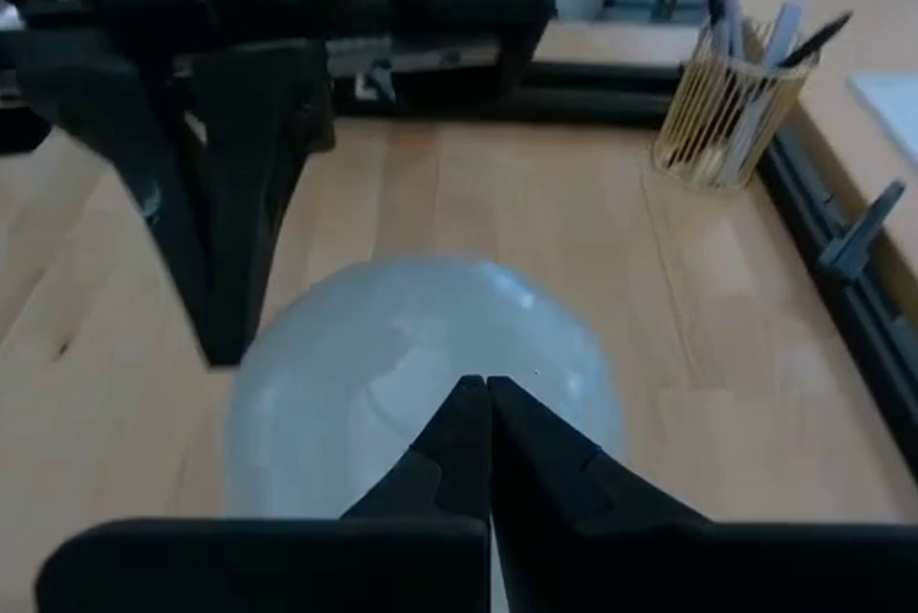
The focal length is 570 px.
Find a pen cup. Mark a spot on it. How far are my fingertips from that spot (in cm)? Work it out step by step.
Where the fingertips would meet: at (485, 398), depth ≈ 10.9 cm
Pen cup: at (736, 95), depth ≈ 39.3 cm
Ahead = object depth - fingertip depth = 39.3 - 10.9 = 28.4 cm
Right of the fingertips ≈ 20.1 cm
Down from the fingertips ≈ -16.0 cm
Total distance = √(ahead² + right² + down²) = √(28.4² + 20.1² + (-16.0)²) = 38.3 cm
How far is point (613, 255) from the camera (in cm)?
39.3
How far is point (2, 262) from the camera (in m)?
0.374
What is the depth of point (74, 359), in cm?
33.0
